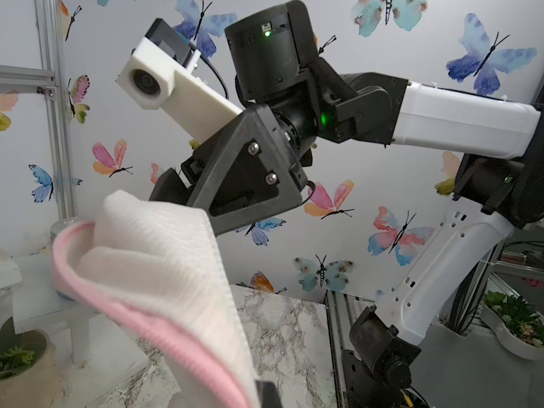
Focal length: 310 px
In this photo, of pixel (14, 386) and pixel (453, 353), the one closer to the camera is pixel (14, 386).
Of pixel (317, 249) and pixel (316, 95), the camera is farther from pixel (317, 249).
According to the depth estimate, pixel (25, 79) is 60cm from the camera.
